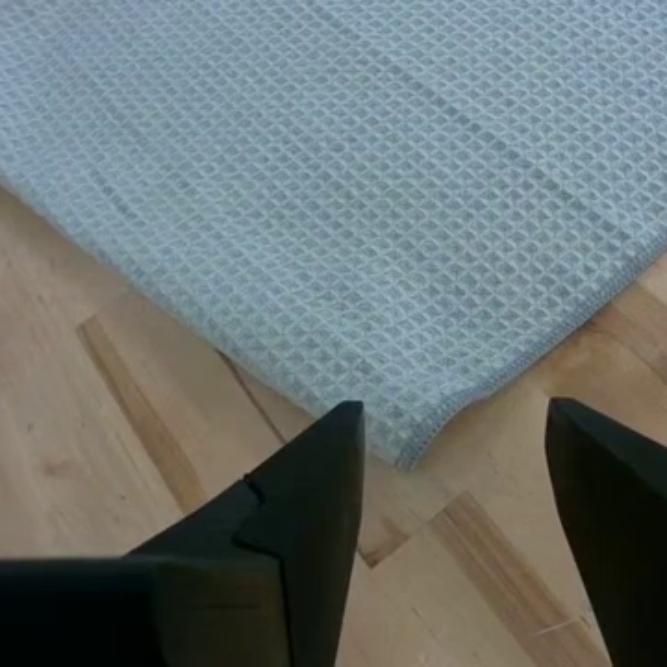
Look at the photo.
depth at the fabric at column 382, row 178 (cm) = 26.2
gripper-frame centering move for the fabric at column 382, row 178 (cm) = left by 2.2; up by 2.5
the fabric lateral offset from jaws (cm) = left by 2.2
